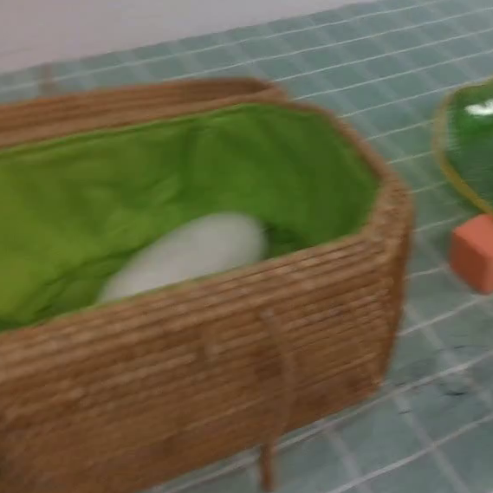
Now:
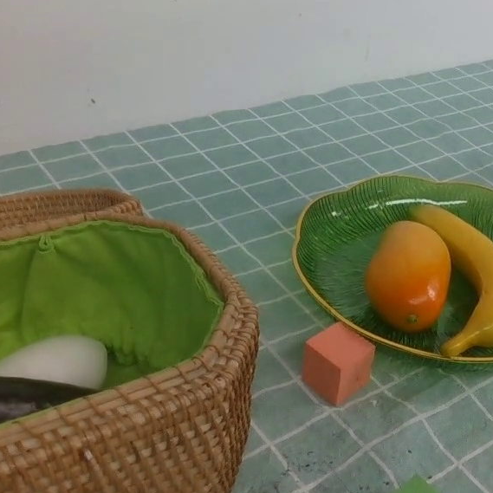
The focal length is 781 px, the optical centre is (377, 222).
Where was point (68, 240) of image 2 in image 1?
[224, 120]
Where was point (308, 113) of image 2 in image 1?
[440, 6]
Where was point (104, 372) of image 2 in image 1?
[265, 247]
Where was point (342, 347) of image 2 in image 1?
[490, 237]
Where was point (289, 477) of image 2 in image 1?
[443, 356]
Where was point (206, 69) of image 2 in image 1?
out of view
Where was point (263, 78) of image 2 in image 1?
out of view
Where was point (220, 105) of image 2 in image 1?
out of view
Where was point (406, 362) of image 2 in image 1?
out of view
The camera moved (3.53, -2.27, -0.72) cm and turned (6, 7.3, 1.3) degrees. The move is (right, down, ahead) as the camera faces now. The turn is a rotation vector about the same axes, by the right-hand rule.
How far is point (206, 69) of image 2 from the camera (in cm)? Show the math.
In image 1: out of view, so can't triangulate
Depth ≈ 85.5 cm
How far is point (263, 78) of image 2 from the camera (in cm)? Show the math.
In image 1: out of view, so can't triangulate
Depth ≈ 91.1 cm
